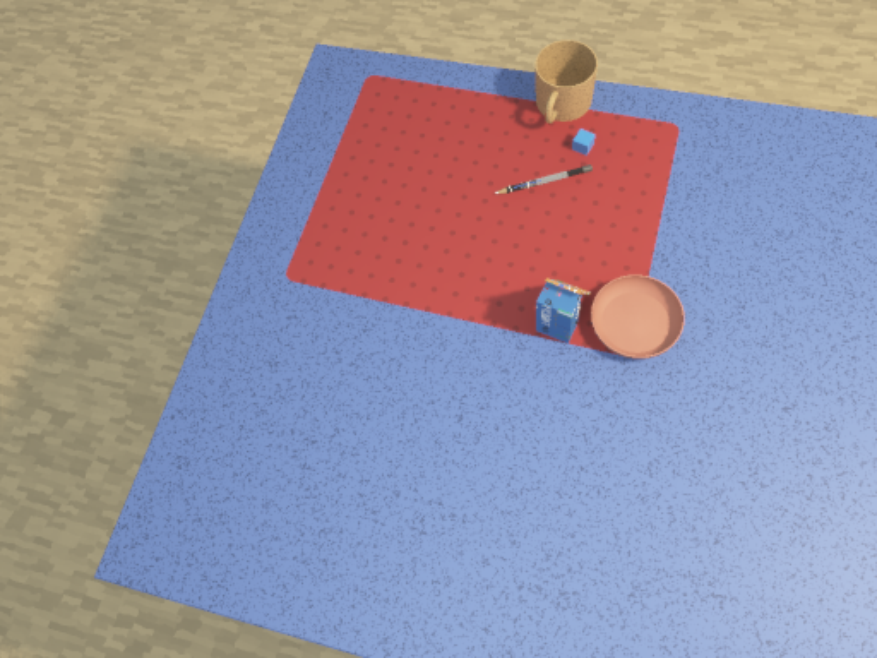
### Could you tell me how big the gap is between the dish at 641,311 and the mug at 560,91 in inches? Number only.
10

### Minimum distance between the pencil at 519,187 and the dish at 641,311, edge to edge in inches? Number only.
7

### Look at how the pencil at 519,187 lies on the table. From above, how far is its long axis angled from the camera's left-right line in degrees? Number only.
14

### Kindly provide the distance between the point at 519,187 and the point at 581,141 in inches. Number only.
4

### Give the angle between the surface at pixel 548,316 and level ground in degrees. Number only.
89

